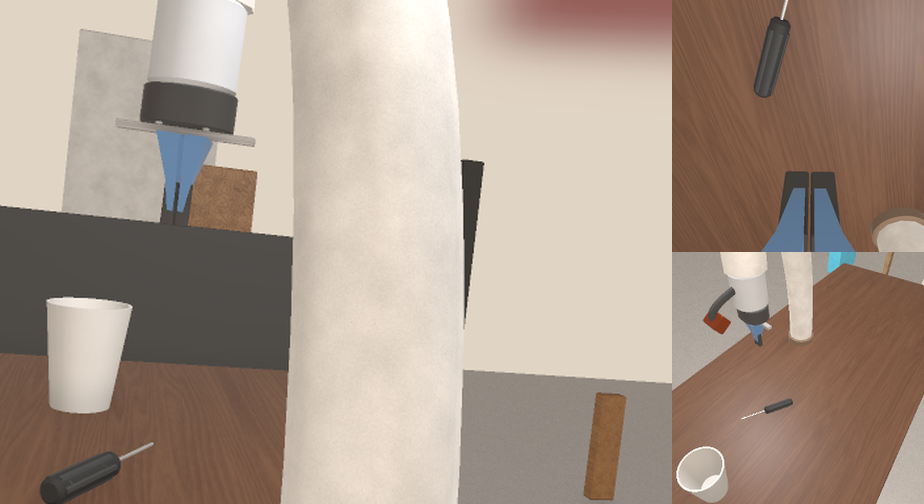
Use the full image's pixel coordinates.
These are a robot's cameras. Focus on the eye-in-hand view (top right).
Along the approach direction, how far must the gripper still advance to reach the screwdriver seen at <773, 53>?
18.6 cm along the approach axis.
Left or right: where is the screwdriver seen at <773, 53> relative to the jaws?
From what I can see, left.
